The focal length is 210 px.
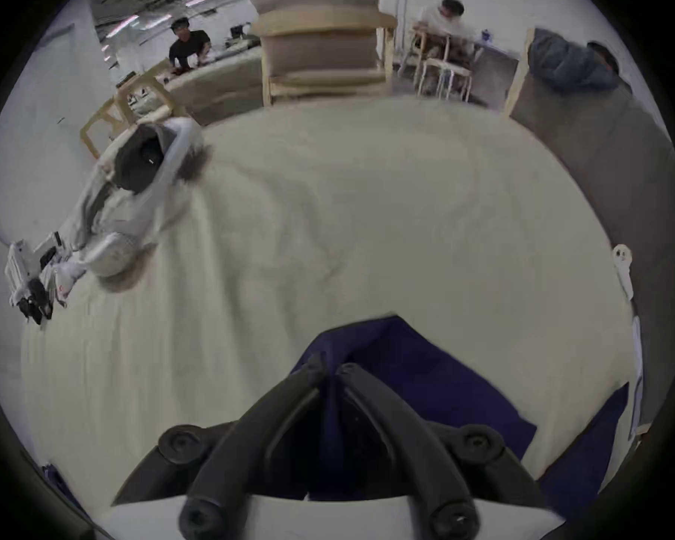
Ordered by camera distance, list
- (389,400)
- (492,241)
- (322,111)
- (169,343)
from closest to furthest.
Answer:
1. (389,400)
2. (169,343)
3. (492,241)
4. (322,111)

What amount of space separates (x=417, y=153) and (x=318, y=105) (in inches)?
9.83

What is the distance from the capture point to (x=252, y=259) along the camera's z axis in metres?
0.190

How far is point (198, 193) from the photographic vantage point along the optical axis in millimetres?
238

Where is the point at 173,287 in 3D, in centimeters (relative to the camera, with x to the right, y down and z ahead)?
(-16.9, 1.9, 17.7)

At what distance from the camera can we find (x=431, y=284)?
180 mm

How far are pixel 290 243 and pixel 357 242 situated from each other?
0.063m

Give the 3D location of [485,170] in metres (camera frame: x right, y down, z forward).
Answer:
(0.239, -0.158, 0.263)

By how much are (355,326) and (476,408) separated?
0.124m

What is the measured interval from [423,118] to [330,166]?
0.268 m

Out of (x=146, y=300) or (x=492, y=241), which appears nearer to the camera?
(x=146, y=300)

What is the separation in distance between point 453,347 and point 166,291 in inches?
11.04

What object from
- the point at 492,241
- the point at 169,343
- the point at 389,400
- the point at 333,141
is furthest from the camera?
the point at 333,141

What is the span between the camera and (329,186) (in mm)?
233

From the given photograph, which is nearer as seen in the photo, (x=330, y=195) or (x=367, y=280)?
(x=367, y=280)

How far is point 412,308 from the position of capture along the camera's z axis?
17.0 centimetres

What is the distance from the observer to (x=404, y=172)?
247 millimetres

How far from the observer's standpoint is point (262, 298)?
17.4 cm

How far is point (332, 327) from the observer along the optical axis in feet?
0.535

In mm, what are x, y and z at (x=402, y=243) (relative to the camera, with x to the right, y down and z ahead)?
(62, -25, 198)

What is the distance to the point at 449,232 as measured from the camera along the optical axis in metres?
0.206

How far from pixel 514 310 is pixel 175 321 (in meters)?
0.337

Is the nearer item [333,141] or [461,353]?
[461,353]
